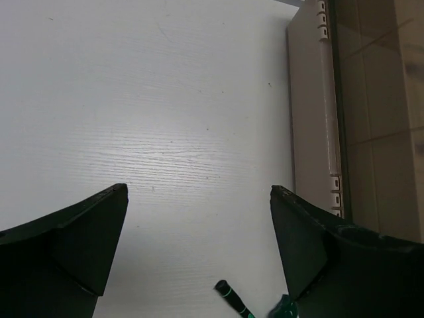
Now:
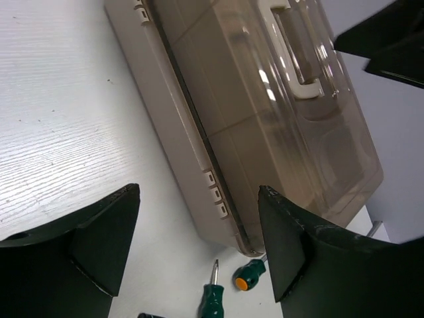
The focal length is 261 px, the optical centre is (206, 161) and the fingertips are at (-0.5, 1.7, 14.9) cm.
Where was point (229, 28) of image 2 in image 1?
[409, 57]
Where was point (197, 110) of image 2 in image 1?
[345, 121]
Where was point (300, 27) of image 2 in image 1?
out of view
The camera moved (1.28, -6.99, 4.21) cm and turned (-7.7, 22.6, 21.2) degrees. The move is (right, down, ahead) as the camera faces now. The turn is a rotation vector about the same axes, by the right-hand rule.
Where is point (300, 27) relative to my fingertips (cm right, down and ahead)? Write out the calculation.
In image 1: out of view, so can't triangulate
Depth by eye ≈ 28.7 cm
Right of the camera ≈ 10.4 cm
Down from the camera ≈ -14.9 cm
From the fingertips = (right, down, depth) − fingertips = (10.4, -14.9, 28.7) − (-0.5, 1.7, 14.9) = (10.9, -16.6, 13.8) cm
Would closing now pinch that exact spot? no
